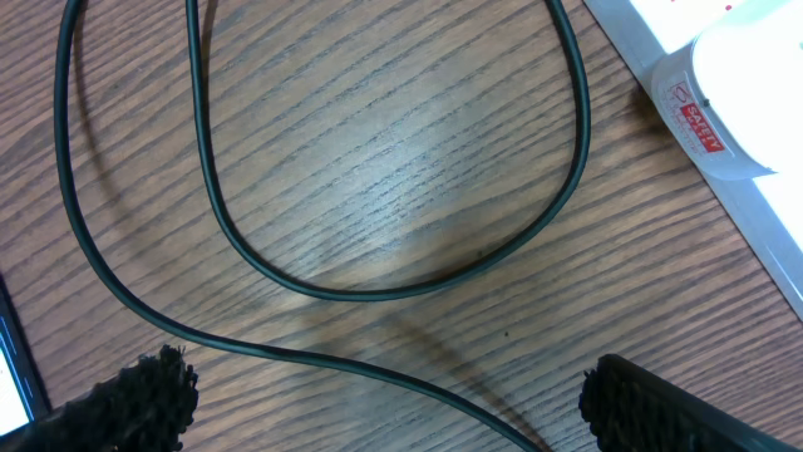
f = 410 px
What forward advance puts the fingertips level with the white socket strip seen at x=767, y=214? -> Close to 6.3 cm.
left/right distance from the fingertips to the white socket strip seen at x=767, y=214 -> Close to 13.3 cm right.
